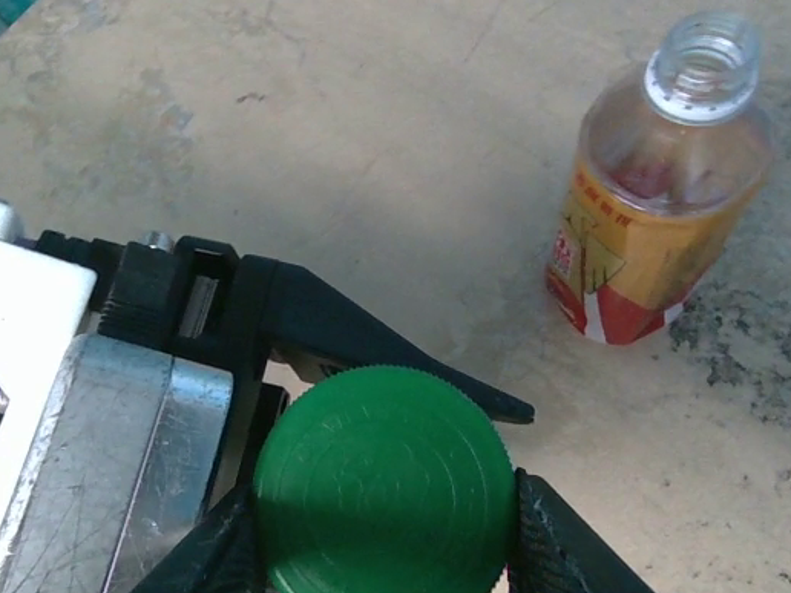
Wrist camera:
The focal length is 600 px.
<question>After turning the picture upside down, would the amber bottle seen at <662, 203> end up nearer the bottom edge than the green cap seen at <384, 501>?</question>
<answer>yes</answer>
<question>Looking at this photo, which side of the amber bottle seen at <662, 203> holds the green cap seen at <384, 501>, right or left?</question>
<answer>left</answer>
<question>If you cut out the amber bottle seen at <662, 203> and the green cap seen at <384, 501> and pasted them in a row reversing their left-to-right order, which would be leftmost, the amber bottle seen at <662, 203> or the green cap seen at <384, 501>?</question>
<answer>the amber bottle</answer>
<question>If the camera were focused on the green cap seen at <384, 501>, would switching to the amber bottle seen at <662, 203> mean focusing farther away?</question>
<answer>yes</answer>
